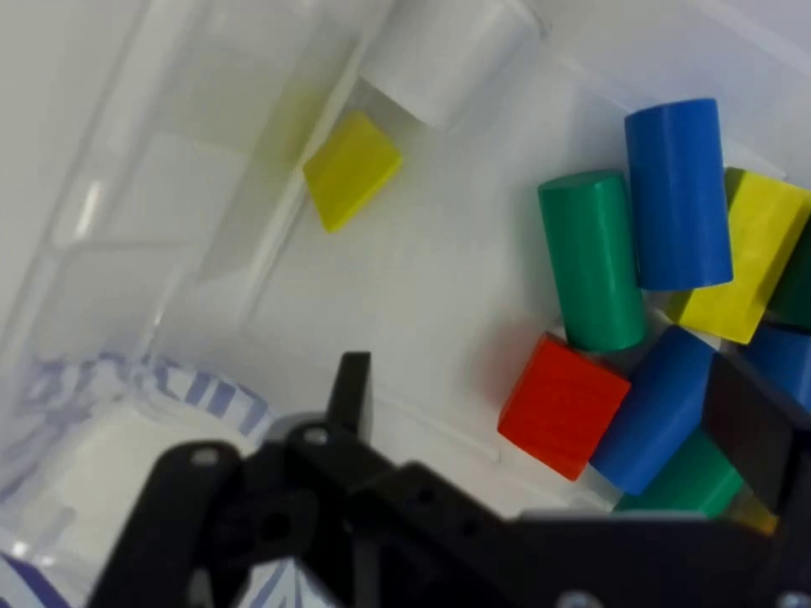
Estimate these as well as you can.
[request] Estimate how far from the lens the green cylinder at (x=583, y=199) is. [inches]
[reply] 8.2 in
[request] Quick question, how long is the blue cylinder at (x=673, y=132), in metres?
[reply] 0.060 m
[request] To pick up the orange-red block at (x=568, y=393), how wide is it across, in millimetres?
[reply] 36 mm
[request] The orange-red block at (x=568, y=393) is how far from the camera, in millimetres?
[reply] 225 mm
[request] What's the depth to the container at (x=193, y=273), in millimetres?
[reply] 238 mm
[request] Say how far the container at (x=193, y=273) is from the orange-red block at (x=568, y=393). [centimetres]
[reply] 14.9 cm
